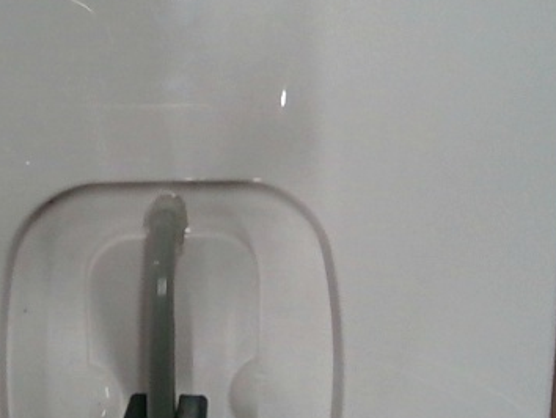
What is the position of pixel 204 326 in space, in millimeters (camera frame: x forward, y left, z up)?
(161, 20, -31)

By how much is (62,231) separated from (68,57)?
44mm

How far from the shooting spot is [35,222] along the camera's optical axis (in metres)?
0.15

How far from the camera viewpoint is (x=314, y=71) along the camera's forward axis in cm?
15.7

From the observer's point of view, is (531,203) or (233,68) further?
(531,203)

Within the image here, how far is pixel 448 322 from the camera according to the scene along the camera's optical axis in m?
0.17

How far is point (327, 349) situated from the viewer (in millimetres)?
168

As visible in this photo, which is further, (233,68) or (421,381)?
(421,381)

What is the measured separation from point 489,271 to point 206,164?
83mm

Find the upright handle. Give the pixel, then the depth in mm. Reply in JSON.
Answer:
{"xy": [162, 294], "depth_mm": 144}

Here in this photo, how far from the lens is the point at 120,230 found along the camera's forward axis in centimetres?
15.5

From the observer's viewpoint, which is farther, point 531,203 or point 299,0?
point 531,203

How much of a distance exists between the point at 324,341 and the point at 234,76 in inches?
2.95

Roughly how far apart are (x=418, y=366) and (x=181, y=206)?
0.08 metres

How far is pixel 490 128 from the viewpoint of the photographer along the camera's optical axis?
6.67 inches

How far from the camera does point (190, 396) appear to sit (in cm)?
15.7

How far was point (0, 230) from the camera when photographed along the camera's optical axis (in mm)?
148

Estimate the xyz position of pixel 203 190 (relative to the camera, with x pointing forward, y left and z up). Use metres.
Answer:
(0.158, 0.020, 0.005)
